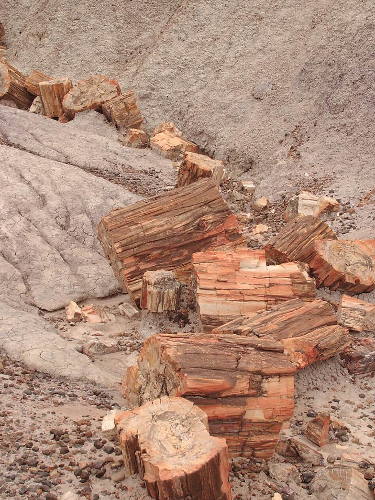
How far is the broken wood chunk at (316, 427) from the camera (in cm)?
487.1
